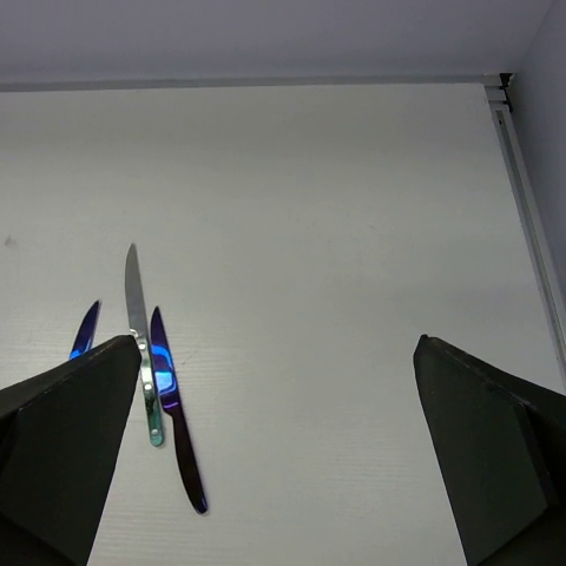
How far sideways must you move the gripper to be aligned with the teal-handled silver knife at (133, 289)? (Unit: inches)
=> Left 6.2 inches.
With 8.2 inches more along my pointing direction, would I still be short of the dark blue knife at (165, 377)? Write 1 for yes and 0 for no.
=> 0
In which lateral direction, left or right, does the dark blue knife at (165, 377) sit relative to the gripper?
=> Left.
